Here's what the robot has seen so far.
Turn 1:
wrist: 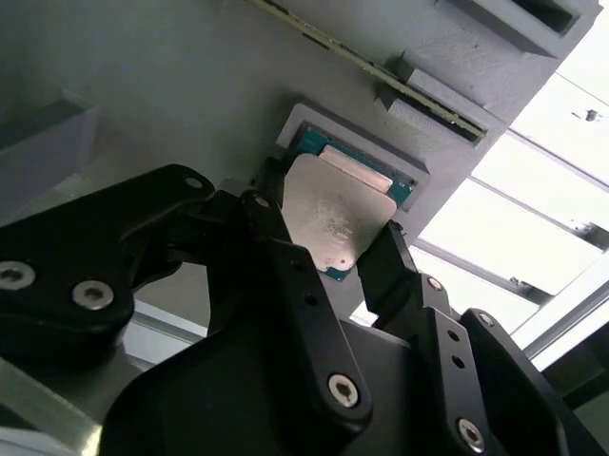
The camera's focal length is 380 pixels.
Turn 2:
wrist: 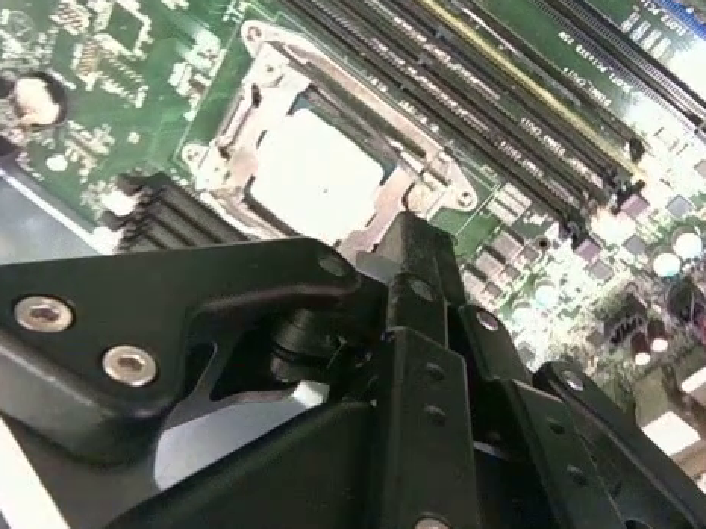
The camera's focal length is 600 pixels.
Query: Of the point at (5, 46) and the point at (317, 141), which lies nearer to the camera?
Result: point at (317, 141)
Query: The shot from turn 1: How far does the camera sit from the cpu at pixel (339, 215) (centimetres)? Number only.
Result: 14.2
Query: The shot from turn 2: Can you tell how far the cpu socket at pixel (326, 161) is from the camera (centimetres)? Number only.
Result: 22.0
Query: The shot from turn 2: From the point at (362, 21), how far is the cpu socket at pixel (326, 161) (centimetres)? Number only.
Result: 4.9
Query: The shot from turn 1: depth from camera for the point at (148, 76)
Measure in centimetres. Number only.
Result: 13.9
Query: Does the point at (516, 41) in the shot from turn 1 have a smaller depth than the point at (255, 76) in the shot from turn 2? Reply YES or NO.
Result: YES
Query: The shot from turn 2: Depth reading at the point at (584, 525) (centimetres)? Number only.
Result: 7.2
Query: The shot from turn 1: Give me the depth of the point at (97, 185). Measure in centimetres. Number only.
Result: 16.4
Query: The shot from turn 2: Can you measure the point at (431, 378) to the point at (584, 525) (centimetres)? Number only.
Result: 2.8
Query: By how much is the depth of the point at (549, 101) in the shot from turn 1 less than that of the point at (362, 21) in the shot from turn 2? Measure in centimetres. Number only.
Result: 5.7
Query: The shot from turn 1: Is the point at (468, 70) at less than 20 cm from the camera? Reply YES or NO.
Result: YES
